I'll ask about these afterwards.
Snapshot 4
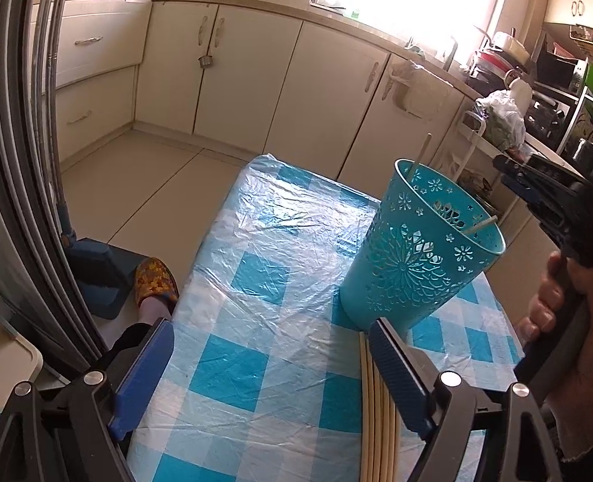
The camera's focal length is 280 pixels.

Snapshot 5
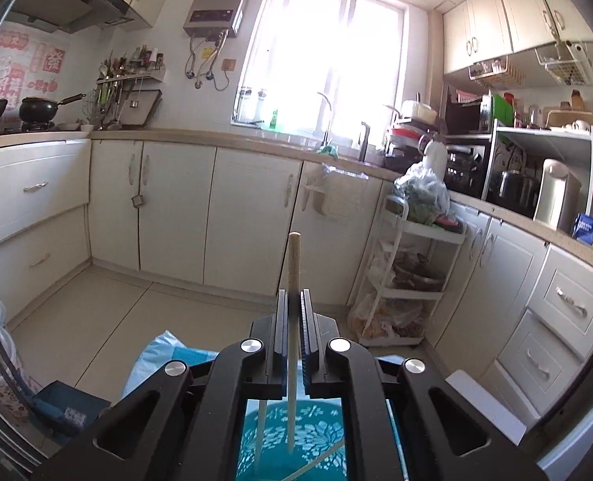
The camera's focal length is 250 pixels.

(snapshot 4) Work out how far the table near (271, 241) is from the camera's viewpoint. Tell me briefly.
33.7 cm, roughly.
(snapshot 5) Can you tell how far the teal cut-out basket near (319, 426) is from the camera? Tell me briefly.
16.4 cm, roughly.
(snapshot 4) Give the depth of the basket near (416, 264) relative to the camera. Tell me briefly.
Looks like 21.6 cm.
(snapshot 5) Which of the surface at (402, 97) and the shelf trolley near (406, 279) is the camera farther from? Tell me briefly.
the surface at (402, 97)
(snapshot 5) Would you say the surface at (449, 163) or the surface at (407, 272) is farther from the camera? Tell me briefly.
The surface at (449, 163) lies farther out.
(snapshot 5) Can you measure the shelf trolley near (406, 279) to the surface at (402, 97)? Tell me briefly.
128.1 cm
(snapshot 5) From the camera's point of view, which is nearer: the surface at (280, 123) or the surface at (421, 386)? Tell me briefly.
It's the surface at (421, 386).
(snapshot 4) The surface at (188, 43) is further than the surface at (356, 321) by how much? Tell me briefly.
Around 66.2 cm, I think.
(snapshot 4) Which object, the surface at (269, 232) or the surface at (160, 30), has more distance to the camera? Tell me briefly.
It would be the surface at (160, 30).
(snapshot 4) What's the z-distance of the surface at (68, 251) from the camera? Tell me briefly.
Roughly 43.6 cm from the viewpoint.
